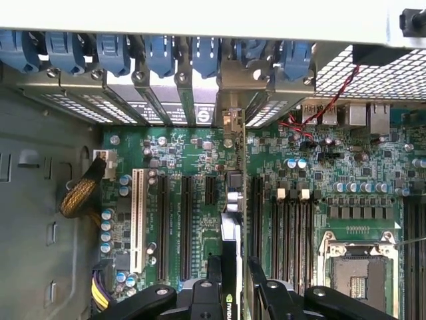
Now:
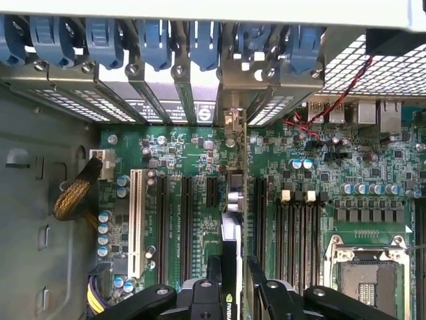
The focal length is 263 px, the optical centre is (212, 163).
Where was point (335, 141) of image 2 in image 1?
[328, 141]
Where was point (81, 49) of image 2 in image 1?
[91, 57]
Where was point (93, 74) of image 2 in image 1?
[102, 80]
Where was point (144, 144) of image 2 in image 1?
[145, 144]
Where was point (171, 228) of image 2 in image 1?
[171, 225]
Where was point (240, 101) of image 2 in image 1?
[239, 102]
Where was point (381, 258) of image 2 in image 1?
[371, 253]
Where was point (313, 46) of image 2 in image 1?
[304, 56]
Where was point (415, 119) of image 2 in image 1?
[404, 121]
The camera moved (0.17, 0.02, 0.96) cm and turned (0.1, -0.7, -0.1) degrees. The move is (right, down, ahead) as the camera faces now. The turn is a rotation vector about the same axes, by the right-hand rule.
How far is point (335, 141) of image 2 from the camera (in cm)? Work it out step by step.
Match in image 1: (328, 141)
Lens distortion: small
Without the rotation = (328, 141) rotated by (-0.1, 0.7, 0.1) degrees = (332, 142)
Parallax in x = 332 - 335 = -3 px, too small to triangulate
Depth ≈ 21.7 cm
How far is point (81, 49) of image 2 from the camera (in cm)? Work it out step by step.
Match in image 1: (91, 57)
Lens distortion: small
Without the rotation = (91, 57) rotated by (-0.1, 0.7, 0.1) degrees = (95, 58)
Parallax in x = 95 - 81 = 14 px
Pixels from centre = 95 - 212 = -117 px
Depth = (focal length · move right - pixels from centre · move ahead) / parallax = (263 · 0.17 - (-117) · 0.96) / 14 = (44.71 - (-112.32)) / 14 = 157.03 / 14 = 11.2 cm
